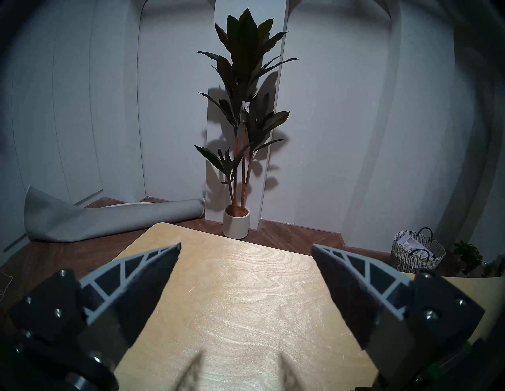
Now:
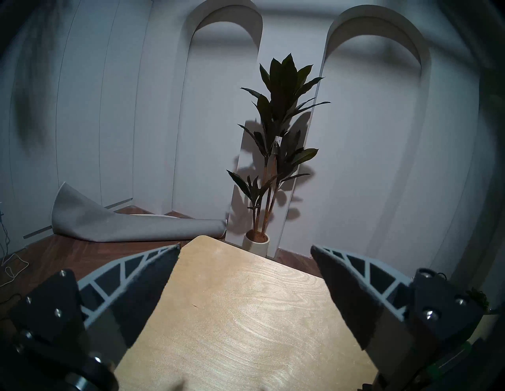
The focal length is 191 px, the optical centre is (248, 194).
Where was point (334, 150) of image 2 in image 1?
[306, 112]
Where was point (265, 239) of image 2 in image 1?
[245, 212]
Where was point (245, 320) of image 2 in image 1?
[208, 321]
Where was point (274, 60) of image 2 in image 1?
[230, 17]
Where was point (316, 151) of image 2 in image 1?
[287, 113]
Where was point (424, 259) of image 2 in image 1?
[407, 216]
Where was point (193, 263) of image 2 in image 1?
hidden
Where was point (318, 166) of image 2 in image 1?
[291, 131]
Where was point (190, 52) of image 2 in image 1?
[141, 24]
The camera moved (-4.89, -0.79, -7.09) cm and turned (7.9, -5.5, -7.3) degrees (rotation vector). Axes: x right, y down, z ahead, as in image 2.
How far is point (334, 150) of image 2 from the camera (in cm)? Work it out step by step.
Match in image 1: (306, 112)
Lens distortion: small
Corrected for the turn = (306, 112) rotated by (-7.9, 5.5, 7.3) degrees = (332, 148)
Disparity in x = 332 − 334 = -2 px, too small to triangulate
Depth ≈ 154.8 cm
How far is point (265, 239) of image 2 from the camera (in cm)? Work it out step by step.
Match in image 1: (245, 212)
Lens distortion: small
Corrected for the turn = (245, 212) rotated by (-7.9, 5.5, 7.3) degrees = (259, 240)
Disparity in x = 259 − 265 = -6 px, too small to triangulate
Depth ≈ 159.6 cm
